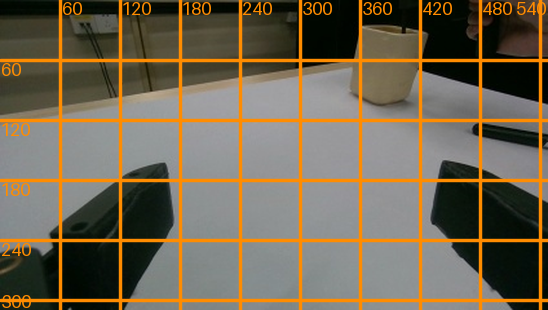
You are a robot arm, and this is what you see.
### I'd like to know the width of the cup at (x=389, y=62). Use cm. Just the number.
9.8

